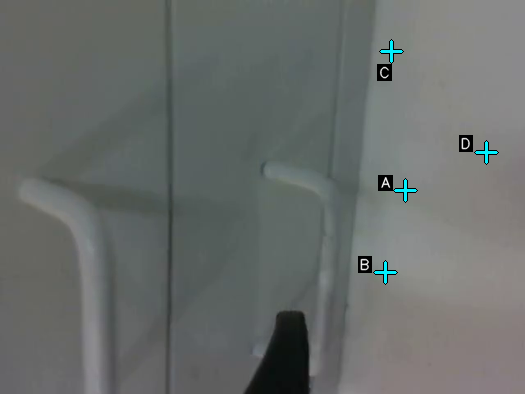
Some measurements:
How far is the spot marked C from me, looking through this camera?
19.7 cm

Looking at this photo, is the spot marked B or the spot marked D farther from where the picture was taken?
the spot marked B

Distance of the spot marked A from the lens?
19.9 cm

